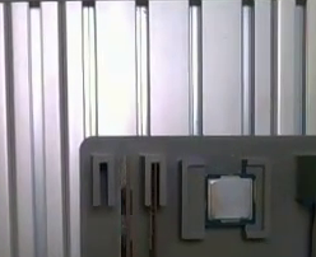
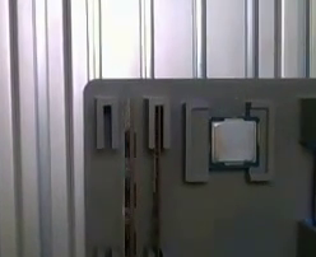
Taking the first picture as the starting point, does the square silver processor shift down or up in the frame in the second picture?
up

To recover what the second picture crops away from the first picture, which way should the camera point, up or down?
up

